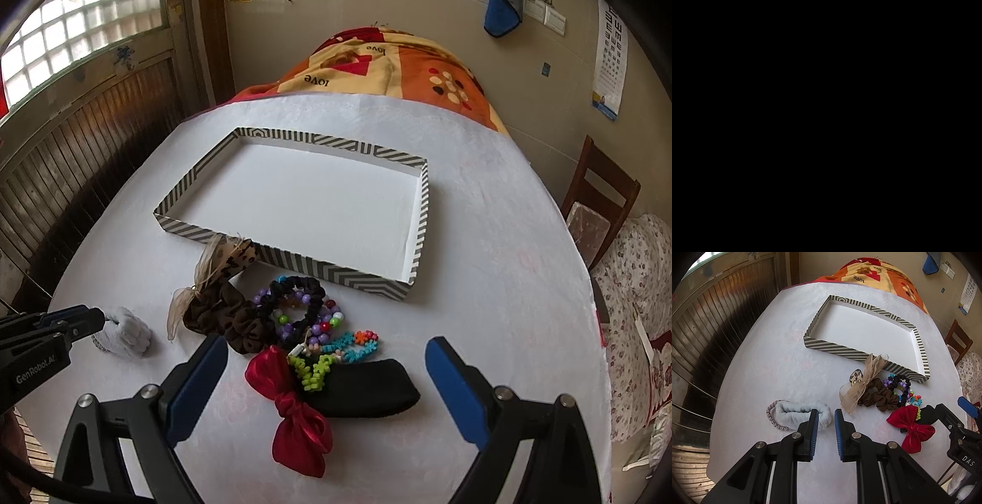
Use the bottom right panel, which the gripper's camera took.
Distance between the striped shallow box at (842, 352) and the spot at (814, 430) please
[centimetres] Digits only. 19.3
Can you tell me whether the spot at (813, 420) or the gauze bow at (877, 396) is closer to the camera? spot at (813, 420)
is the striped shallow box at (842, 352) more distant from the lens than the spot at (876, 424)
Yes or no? yes
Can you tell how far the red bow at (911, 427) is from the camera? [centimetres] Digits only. 16.9
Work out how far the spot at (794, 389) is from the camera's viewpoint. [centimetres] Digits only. 22.1
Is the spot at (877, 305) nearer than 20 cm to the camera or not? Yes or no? no
